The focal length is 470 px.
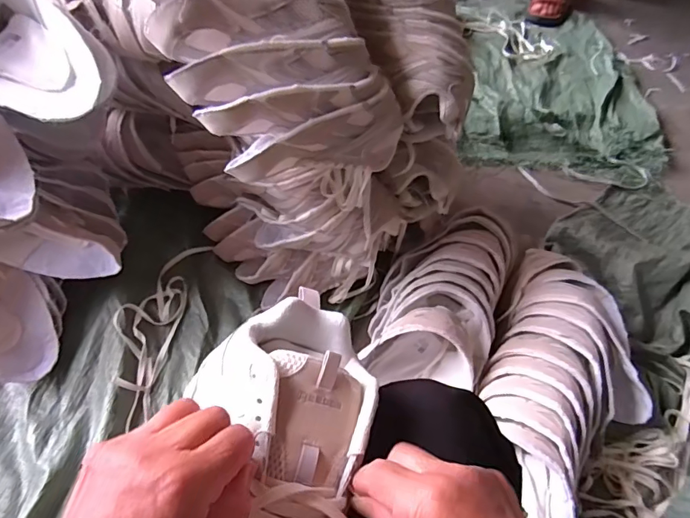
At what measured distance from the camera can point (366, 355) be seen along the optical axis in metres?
0.674

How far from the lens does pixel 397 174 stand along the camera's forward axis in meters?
0.683

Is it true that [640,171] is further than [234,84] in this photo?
Yes

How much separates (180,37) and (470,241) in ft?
1.687

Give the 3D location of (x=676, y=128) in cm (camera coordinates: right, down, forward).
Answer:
(84.1, -33.1, 119.0)

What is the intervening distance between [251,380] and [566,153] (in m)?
1.014

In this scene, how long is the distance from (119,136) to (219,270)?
0.291m

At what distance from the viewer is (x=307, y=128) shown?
524mm

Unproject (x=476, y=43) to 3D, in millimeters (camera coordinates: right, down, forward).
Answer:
(363, -596, 1297)

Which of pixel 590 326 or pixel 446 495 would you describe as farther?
pixel 590 326

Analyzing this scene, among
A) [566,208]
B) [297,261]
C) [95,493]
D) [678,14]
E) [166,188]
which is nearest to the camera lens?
[95,493]

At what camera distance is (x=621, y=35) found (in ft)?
4.529

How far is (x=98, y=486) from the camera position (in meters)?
0.226

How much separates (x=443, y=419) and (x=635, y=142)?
1064 mm

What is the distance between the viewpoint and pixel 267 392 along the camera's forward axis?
0.292 metres

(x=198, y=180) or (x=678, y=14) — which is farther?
(x=678, y=14)

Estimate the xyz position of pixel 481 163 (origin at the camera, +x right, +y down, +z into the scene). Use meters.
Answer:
(0.310, -0.215, 1.063)

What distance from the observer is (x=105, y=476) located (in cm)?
22.7

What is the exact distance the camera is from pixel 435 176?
2.207 ft

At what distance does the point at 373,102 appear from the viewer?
0.542 m

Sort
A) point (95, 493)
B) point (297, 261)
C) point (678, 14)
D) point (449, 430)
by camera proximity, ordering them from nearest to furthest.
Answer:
1. point (95, 493)
2. point (449, 430)
3. point (297, 261)
4. point (678, 14)

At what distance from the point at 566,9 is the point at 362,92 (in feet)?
3.946

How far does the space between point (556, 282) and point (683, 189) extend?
0.611 m
